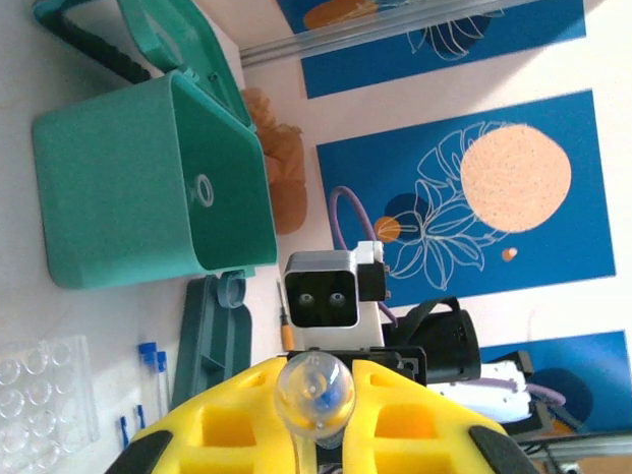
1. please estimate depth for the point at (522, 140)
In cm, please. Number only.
88.1
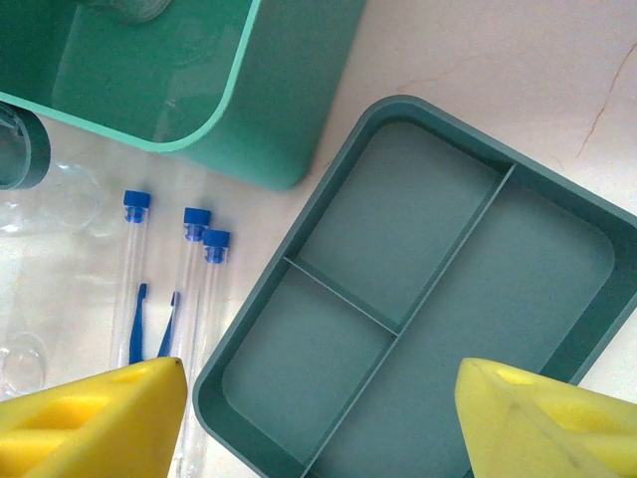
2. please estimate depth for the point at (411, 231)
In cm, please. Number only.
22.2
